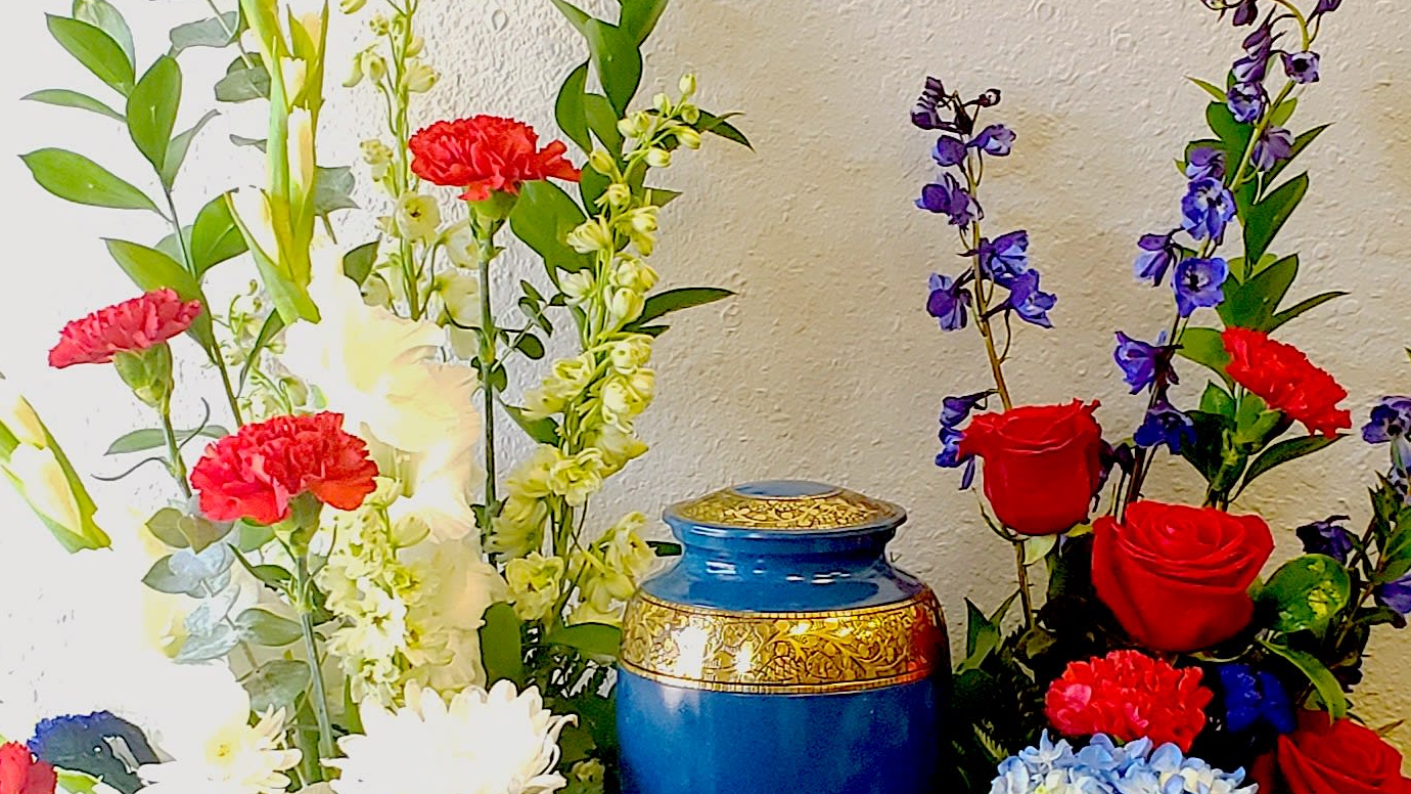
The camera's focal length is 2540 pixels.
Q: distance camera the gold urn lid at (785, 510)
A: approximately 4.2 ft
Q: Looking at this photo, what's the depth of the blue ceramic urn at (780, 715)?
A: approximately 4.1 ft
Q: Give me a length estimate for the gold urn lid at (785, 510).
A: approximately 0.4 ft
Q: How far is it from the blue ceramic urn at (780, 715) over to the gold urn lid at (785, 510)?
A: approximately 0.4 ft
